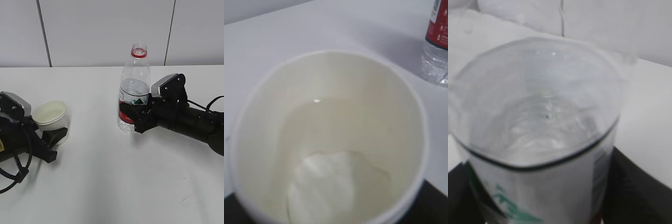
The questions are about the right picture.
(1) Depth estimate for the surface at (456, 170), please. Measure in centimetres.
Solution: About 8.7 centimetres
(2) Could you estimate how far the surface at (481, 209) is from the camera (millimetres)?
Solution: About 91 millimetres
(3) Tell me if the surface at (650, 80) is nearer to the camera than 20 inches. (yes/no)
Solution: Yes
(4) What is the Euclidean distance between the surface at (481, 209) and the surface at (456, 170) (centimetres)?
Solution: About 1.8 centimetres
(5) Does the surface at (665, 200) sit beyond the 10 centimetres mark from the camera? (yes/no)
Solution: No
